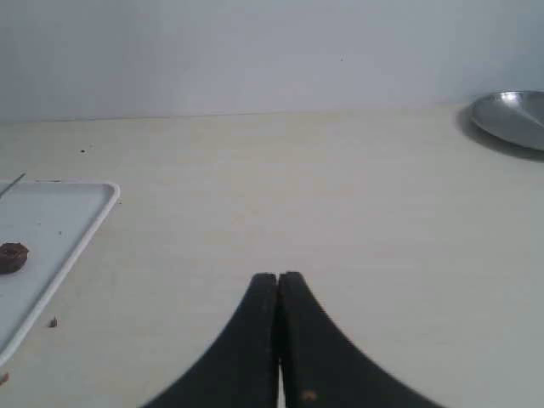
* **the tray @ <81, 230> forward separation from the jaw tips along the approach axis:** 30 cm
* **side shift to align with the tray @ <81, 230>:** left by 20 cm
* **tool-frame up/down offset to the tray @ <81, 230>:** down by 12 cm
